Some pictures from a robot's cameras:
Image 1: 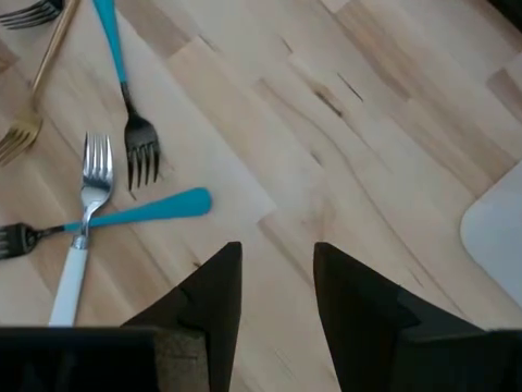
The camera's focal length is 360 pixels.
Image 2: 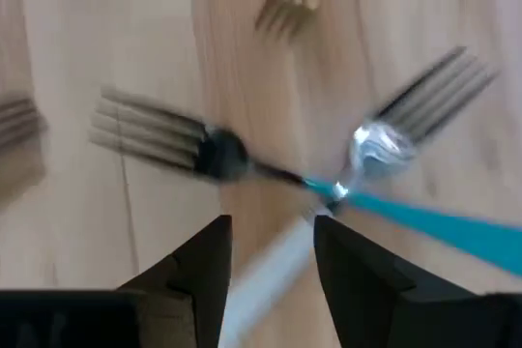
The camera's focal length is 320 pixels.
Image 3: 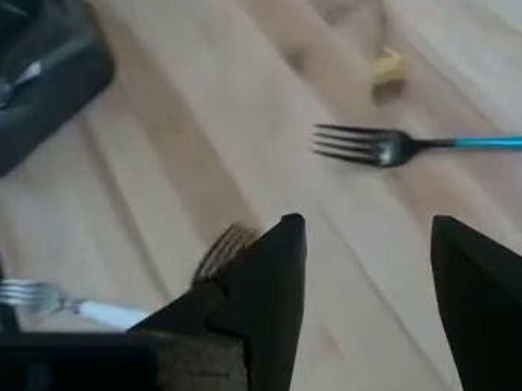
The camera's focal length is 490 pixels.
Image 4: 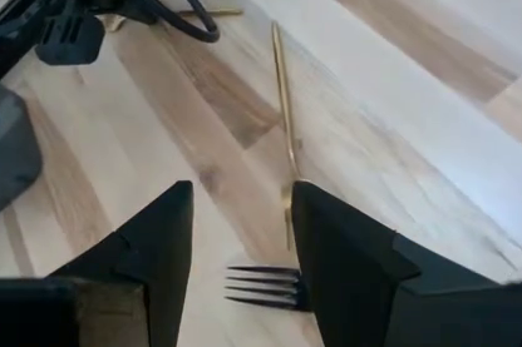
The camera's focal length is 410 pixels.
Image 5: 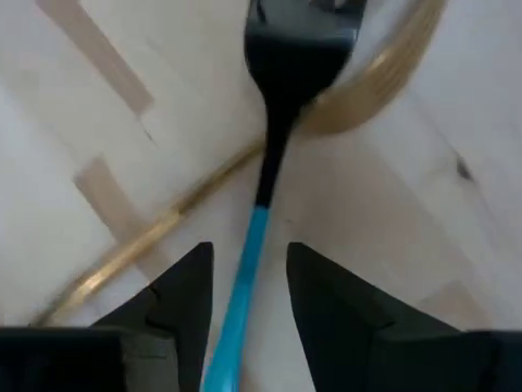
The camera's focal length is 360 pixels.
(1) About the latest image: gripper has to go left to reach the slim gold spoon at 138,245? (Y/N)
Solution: Y
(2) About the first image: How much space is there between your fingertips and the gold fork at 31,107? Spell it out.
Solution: Twenty-eight centimetres
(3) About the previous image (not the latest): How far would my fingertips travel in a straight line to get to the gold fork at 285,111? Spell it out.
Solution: Twenty-one centimetres
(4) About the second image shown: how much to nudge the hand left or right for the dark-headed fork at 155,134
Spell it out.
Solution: Left by five centimetres
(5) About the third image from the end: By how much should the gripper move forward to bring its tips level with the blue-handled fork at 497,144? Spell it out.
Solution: Nineteen centimetres
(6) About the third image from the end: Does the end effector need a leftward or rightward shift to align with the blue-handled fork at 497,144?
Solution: Right
